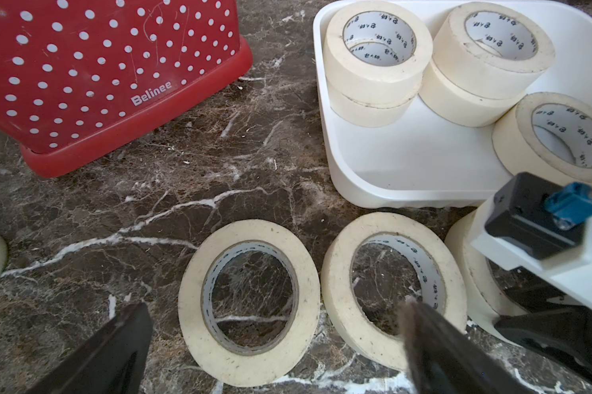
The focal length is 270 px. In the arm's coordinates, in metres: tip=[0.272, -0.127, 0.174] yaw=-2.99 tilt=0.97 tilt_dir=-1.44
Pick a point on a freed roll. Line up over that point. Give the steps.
Freed roll: pixel (191, 299)
Spot straight below the gripper: (272, 319)
Offset right in the image ≈ -0.066 m
Offset up in the image ≈ 0.013 m
Image right, in the arm's axes = (cos(yaw), sin(yaw)) = (cos(-2.99), sin(-2.99)) = (-0.989, -0.151)
Image up, in the arm's axes = (-sin(yaw), cos(yaw)) = (0.151, -0.989)
Move = offset right × image right + offset up × image up = -0.066 × (-0.989, -0.151) + 0.013 × (0.151, -0.989) = (0.067, -0.003) m
New position = tip + move = (0.272, -0.127) + (0.067, -0.003) = (0.339, -0.130) m
Length of the move = √(0.067² + (-0.003)²) = 0.067 m
Lined up to begin with (within 0.02 m)? 0.067 ≥ 0.02, so no
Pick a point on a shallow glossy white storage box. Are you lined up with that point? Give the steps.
Shallow glossy white storage box: pixel (414, 150)
Spot straight below the gripper: (272, 319)
Offset right in the image ≈ 0.169 m
Offset up in the image ≈ 0.168 m
Image right, in the arm's axes = (cos(yaw), sin(yaw)) = (cos(-2.99), sin(-2.99)) = (-0.989, -0.151)
Image up, in the arm's axes = (-sin(yaw), cos(yaw)) = (0.151, -0.989)
Move = offset right × image right + offset up × image up = 0.169 × (-0.989, -0.151) + 0.168 × (0.151, -0.989) = (-0.142, -0.192) m
New position = tip + move = (0.272, -0.127) + (-0.142, -0.192) = (0.130, -0.319) m
Length of the move = √((-0.142)² + (-0.192)²) = 0.239 m
Lined up (within 0.02 m)? 0.239 ≥ 0.02, so no
